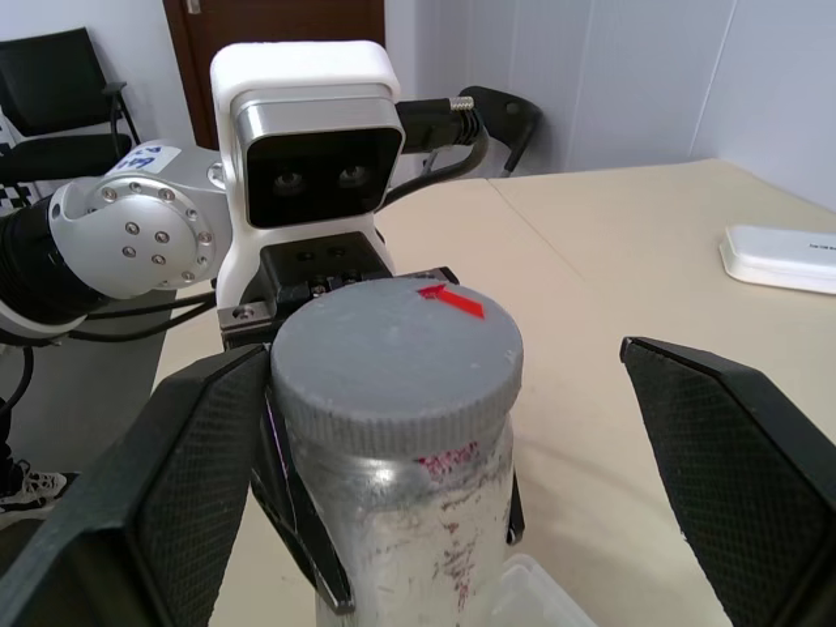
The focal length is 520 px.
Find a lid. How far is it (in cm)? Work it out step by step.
Pixel: (396, 358)
Edge pixels: (273, 367), (520, 367)
Size in pixels = 520 - 273 = 247 px
True size ≈ 4.5 cm
Depth = focal length * true size / size in pixels = 520 * 4.5 / 247 = 9.5 cm
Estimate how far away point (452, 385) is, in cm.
8.7
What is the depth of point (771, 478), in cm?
6.3
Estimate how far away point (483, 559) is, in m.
0.106
